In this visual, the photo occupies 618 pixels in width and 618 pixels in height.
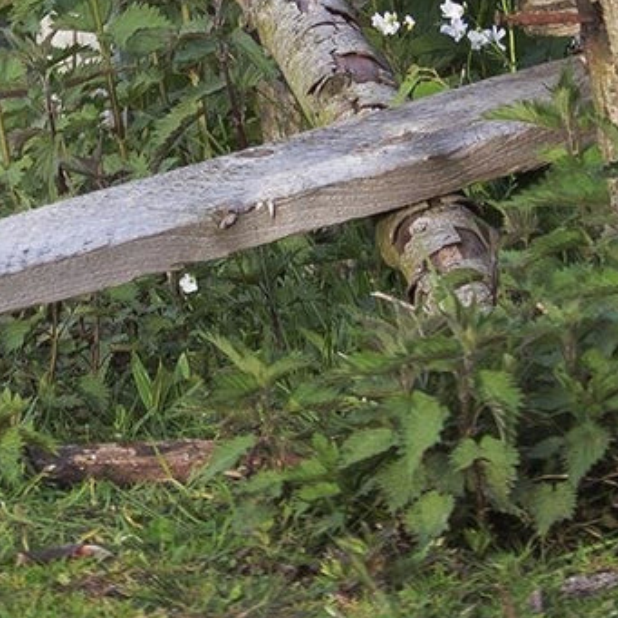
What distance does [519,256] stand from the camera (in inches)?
352

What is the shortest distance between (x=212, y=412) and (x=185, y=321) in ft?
5.47

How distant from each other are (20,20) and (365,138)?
5.13ft

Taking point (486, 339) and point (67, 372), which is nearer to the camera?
point (486, 339)

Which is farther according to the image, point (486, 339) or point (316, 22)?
point (316, 22)

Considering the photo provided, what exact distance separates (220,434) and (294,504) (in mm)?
497

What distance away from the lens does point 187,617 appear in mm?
8334

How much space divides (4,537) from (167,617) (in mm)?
775

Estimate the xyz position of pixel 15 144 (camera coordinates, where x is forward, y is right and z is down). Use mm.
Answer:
(10868, -689, -387)

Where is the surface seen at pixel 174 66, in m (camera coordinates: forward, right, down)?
(11.09, -0.32, -0.58)

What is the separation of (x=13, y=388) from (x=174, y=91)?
66.8 inches

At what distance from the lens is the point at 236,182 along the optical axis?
9448 millimetres

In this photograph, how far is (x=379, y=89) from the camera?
10.4 meters

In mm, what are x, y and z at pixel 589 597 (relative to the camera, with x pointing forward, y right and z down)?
(8210, 500, 513)

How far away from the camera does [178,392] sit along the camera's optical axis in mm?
10311

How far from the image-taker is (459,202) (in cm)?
990

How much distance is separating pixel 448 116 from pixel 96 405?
3.45 ft

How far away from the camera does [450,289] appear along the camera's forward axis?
8936mm

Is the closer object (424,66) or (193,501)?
(193,501)

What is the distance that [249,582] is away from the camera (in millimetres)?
8559

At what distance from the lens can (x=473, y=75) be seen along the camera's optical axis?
1231cm
